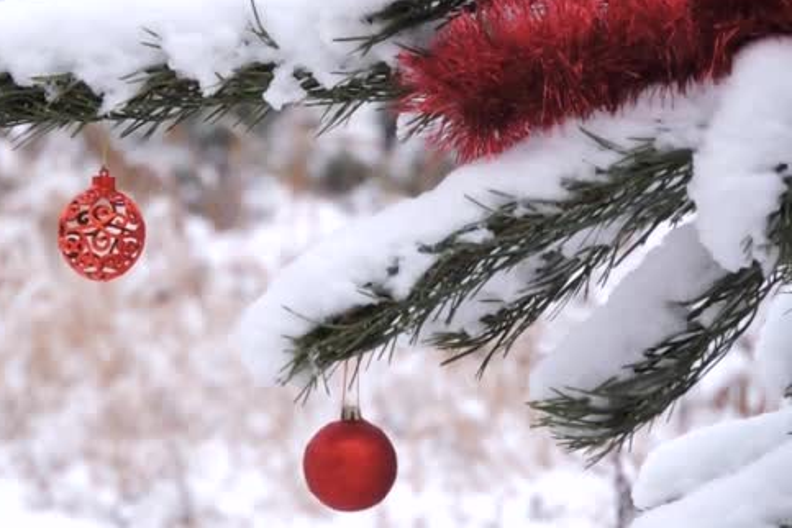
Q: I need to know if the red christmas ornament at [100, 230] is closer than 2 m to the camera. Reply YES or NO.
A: YES.
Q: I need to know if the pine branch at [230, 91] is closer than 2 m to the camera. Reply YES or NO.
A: YES.
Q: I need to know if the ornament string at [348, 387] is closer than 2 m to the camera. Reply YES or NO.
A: YES.
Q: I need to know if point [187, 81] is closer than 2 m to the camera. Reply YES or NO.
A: YES.
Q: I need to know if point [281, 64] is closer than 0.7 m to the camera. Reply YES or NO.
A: NO.
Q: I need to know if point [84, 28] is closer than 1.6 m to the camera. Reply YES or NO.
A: YES.
